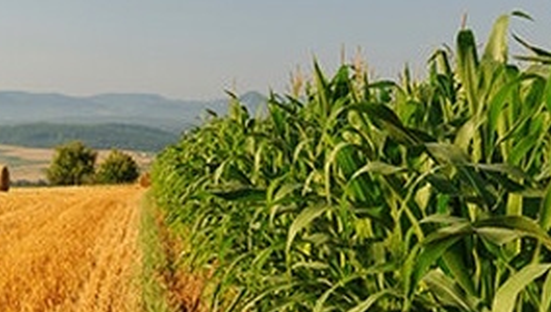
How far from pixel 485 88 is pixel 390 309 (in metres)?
0.80

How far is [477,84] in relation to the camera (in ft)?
8.13

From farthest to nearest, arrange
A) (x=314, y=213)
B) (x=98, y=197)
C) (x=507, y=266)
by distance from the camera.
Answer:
(x=98, y=197) > (x=314, y=213) > (x=507, y=266)

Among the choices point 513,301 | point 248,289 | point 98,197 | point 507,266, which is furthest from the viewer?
point 98,197

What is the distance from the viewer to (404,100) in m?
3.26

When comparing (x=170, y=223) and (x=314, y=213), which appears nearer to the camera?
(x=314, y=213)

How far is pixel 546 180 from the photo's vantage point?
1935mm

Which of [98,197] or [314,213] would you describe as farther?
[98,197]

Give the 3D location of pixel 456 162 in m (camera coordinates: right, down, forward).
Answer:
(0.41, 0.02, 1.85)

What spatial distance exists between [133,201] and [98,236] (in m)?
11.2

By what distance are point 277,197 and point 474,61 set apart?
95cm

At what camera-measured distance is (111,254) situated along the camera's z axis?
9713 mm

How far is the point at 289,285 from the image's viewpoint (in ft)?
10.7

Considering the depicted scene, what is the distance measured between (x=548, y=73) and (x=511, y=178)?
0.95ft

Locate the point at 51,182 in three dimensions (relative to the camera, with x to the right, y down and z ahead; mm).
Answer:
(-17624, 2070, 62408)

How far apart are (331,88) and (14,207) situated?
17819 millimetres

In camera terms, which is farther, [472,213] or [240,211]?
[240,211]

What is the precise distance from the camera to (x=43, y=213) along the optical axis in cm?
1780

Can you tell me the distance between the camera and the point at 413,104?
3.06m

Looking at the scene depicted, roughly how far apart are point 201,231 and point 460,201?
373 centimetres

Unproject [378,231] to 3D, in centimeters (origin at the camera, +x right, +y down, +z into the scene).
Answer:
(39, 29, 304)

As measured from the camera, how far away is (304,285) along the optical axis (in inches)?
131

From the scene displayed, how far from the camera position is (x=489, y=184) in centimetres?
229
